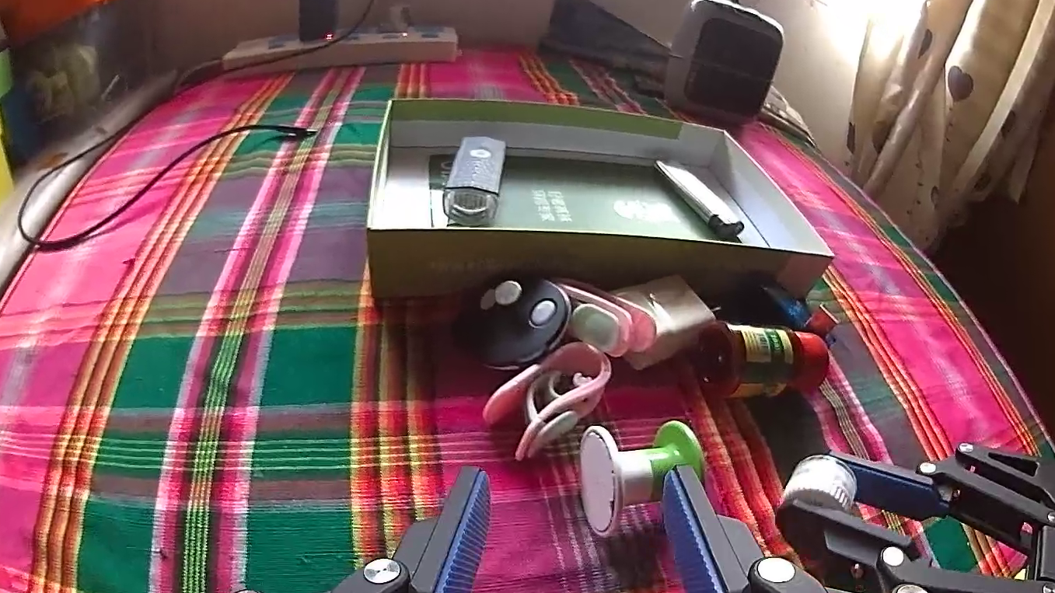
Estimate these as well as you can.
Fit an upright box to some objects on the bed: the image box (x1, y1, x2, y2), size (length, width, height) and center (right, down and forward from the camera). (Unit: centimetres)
black round gadget: [455, 276, 571, 370], [3.8, 3.4, 2.6], [-0.5, 1.1, 18.1] cm

